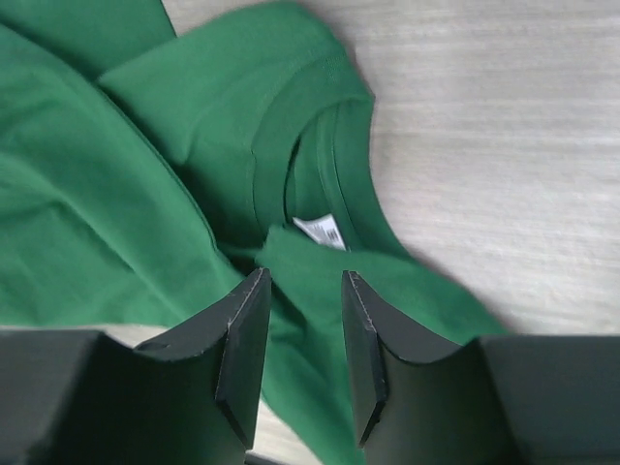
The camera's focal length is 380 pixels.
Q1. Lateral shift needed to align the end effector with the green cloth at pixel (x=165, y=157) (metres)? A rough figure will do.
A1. 0.10 to the left

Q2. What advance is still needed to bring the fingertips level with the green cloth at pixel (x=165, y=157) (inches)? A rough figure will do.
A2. 5

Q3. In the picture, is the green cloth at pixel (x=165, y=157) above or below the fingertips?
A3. above

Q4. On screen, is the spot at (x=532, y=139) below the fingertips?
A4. no

